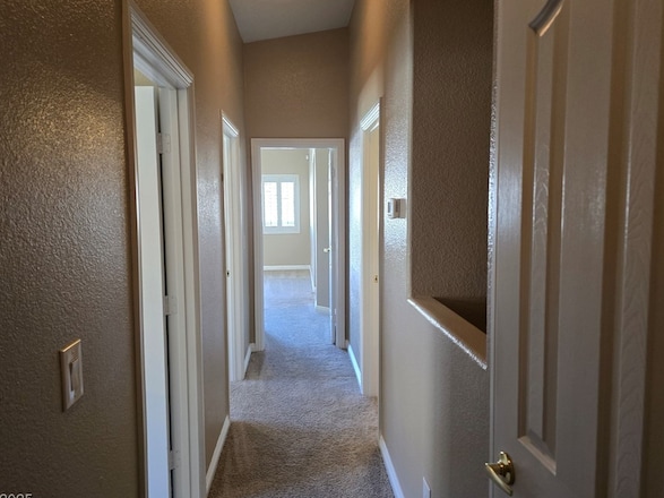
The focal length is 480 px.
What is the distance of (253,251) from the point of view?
441 cm

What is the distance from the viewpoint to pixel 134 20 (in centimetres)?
130

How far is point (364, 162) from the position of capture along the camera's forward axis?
135 inches

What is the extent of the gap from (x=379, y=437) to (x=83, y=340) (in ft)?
7.22

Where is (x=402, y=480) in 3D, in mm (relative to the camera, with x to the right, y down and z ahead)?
(332, 1099, 2275)

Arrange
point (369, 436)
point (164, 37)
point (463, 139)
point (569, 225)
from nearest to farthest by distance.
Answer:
point (569, 225) → point (164, 37) → point (463, 139) → point (369, 436)

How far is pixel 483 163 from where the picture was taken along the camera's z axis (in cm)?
202

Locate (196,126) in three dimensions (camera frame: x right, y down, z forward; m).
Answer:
(-0.63, -0.57, 2.19)

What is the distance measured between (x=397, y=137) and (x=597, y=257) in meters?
1.72

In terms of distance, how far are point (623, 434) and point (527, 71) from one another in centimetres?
60

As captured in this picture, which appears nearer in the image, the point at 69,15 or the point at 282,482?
the point at 69,15

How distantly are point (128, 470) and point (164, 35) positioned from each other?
1405mm

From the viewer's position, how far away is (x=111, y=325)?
116 centimetres

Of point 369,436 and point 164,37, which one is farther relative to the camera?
point 369,436

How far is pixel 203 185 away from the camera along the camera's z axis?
2363 mm

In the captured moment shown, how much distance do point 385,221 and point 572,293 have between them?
1.94 m

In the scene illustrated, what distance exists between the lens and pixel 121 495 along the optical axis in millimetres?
1215

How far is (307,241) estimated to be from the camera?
33.4ft

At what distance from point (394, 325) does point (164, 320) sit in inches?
43.5

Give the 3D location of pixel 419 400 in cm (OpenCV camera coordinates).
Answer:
(35, 60, 191)

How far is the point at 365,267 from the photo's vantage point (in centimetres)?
351

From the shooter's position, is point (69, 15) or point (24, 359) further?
point (69, 15)

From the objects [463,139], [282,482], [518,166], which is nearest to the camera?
[518,166]
